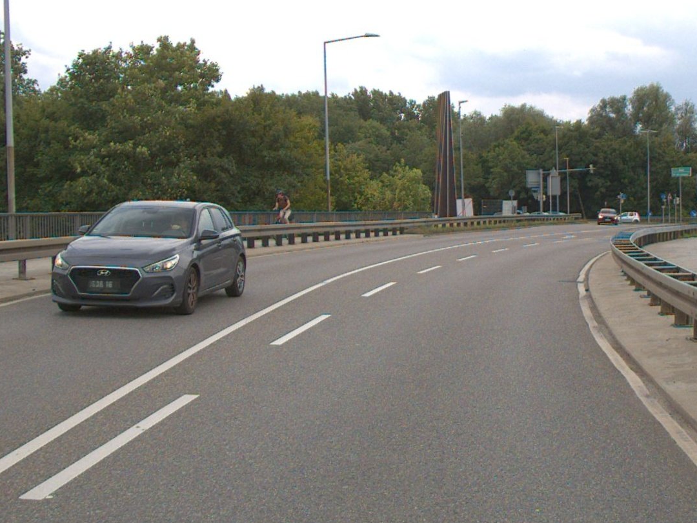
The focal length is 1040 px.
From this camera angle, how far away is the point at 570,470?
6079 millimetres

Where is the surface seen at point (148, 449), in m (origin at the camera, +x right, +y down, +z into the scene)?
(-1.20, 1.08, 6.45)

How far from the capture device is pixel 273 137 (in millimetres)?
47530

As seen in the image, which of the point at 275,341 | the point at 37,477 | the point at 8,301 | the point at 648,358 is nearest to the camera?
the point at 37,477

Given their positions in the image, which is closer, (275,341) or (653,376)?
(653,376)

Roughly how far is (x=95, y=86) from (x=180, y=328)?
3747 cm

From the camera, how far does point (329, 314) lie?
45.9 ft

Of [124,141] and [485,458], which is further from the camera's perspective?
[124,141]

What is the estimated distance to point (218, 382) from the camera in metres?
8.83

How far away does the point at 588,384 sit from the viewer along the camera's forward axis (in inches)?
355

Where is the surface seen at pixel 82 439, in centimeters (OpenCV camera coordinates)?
(-166, 106, 676)

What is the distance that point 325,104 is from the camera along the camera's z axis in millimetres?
47613

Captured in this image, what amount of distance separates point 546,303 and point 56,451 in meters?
11.0

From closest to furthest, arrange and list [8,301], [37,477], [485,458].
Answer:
1. [37,477]
2. [485,458]
3. [8,301]

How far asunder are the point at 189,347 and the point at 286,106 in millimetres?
43064

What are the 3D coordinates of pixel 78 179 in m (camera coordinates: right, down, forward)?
(-11.27, -3.30, 44.56)

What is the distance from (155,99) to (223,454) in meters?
40.5

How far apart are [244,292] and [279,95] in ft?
119

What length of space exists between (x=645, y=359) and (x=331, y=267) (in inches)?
527

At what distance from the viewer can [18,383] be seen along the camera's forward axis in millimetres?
8780

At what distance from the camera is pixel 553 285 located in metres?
19.9

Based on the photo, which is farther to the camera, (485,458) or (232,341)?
(232,341)

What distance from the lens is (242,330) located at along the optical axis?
12258mm
